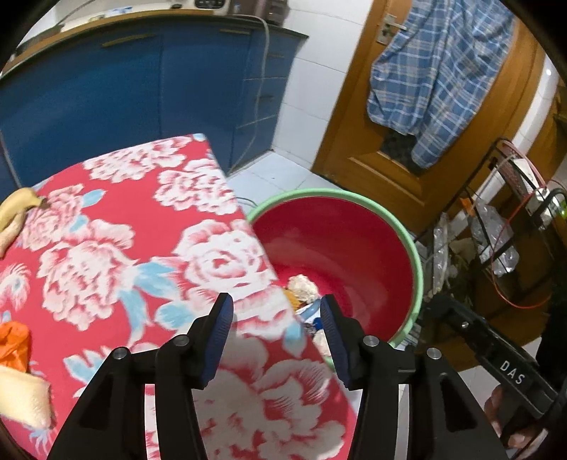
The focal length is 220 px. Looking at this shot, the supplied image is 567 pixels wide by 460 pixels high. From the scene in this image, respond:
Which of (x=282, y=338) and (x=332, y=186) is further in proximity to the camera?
(x=332, y=186)

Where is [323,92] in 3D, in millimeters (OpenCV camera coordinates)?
(231, -776, 929)

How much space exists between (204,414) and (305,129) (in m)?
1.293

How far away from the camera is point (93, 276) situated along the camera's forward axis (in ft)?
0.480

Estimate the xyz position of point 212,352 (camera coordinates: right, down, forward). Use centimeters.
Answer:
(-2.7, 4.6, 8.0)

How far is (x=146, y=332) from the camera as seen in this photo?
136 mm

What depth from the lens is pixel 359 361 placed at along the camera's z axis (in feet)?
0.226

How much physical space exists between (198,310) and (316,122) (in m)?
1.190

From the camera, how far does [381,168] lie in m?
1.024

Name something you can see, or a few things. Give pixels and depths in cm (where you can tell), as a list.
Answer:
- crumpled white wad (302,286): 44.0 cm
- wooden door (404,172): 96.2 cm
- banana peel (17,208)
- orange scrap (14,346)
- plaid shirt (436,78)
- red floral cloth (141,247): 17.8 cm

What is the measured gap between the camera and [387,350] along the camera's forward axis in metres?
0.068

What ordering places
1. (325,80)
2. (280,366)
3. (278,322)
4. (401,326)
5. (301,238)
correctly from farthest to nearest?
(325,80), (301,238), (401,326), (278,322), (280,366)

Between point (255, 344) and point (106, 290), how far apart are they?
13.9 centimetres

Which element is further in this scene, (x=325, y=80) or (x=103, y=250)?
(x=325, y=80)

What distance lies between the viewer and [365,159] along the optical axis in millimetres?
1037

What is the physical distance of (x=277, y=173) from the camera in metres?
1.198

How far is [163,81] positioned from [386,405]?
73.3cm

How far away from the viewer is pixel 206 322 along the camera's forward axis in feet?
0.293
